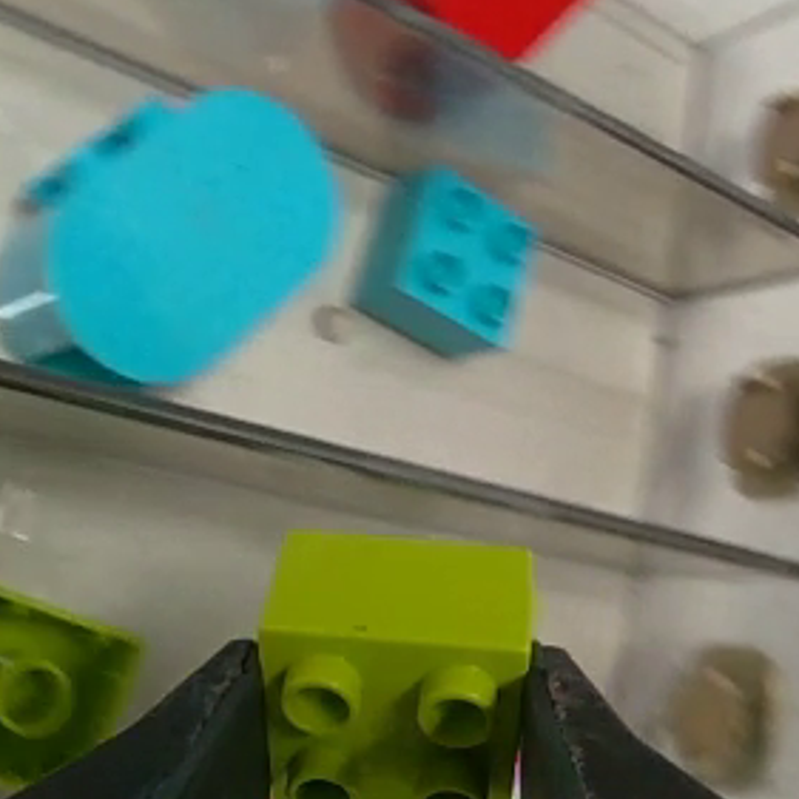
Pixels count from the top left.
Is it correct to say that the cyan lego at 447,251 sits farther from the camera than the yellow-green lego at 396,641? Yes
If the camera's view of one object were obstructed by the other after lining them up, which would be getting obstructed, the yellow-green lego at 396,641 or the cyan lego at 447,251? The cyan lego
